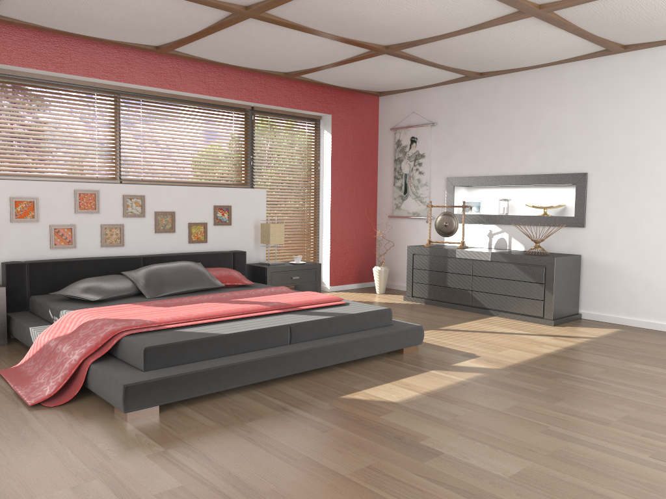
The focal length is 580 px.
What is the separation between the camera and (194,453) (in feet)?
7.85

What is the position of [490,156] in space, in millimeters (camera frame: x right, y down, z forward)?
(1671, -986, 6135)

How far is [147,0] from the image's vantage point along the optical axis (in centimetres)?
376

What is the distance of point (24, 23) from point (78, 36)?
0.41m

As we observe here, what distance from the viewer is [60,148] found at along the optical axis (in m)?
4.98

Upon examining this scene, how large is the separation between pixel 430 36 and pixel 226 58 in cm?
184

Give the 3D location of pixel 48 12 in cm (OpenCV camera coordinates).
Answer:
(-196, -164, 397)

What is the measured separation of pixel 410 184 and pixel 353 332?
3462 mm

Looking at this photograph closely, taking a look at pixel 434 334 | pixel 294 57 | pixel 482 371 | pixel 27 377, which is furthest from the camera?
pixel 294 57

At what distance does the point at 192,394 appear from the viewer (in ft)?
9.60

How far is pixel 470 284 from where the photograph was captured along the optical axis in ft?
18.8

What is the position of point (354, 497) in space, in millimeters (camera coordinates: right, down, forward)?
(77, 882, 2051)

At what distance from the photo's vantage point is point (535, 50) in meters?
4.74

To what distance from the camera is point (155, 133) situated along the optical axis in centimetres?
554

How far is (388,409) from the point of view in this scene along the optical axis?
2.94 m

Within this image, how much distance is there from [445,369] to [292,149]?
3733 mm

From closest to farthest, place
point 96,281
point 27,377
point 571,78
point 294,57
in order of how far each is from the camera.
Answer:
point 27,377 < point 96,281 < point 294,57 < point 571,78

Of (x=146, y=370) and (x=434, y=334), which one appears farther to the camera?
(x=434, y=334)

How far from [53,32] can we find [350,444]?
395cm

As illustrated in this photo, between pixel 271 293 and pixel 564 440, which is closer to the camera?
pixel 564 440

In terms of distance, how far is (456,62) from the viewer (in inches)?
206

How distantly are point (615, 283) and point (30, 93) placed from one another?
535cm

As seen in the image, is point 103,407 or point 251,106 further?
point 251,106
